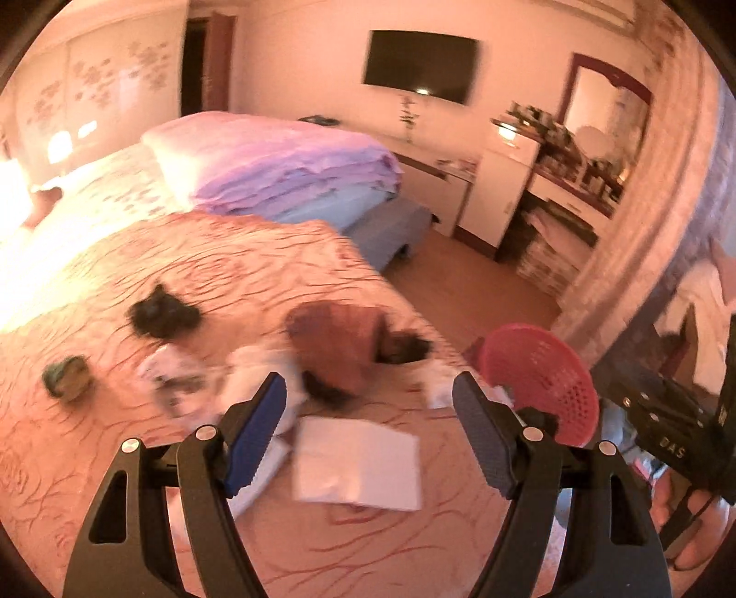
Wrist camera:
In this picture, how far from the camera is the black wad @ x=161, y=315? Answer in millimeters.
194 mm
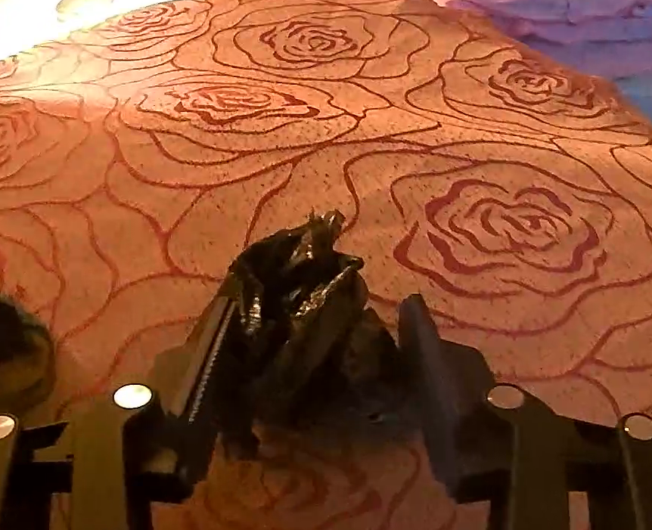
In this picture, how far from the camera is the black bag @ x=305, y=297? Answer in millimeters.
111 mm
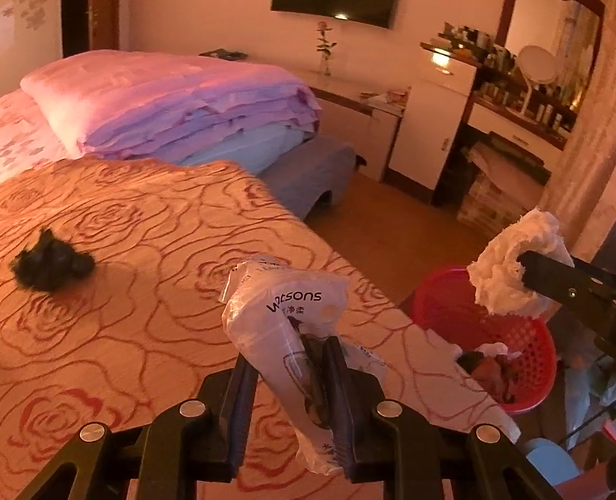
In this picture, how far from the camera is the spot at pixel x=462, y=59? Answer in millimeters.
1152 mm
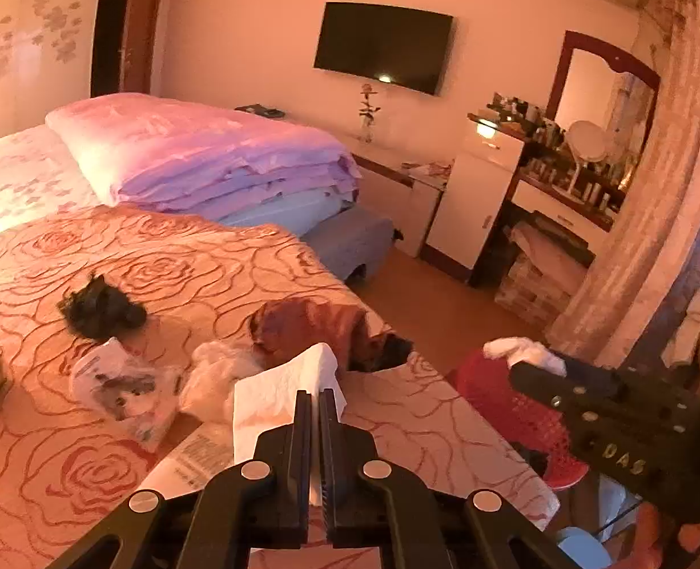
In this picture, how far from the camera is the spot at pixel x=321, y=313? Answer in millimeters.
228 mm
